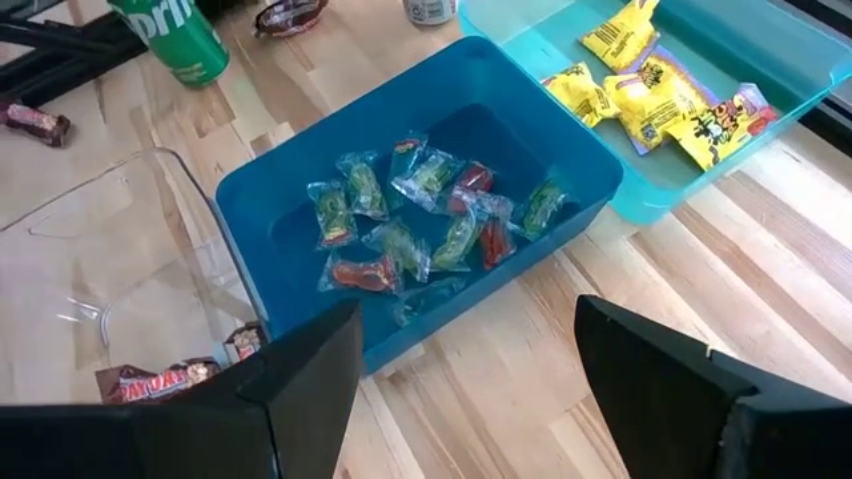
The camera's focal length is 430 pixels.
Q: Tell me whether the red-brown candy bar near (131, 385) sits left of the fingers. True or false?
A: true
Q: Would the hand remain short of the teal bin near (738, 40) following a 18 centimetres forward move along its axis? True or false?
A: true
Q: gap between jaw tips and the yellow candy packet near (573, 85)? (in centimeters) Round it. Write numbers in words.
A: thirty-four centimetres
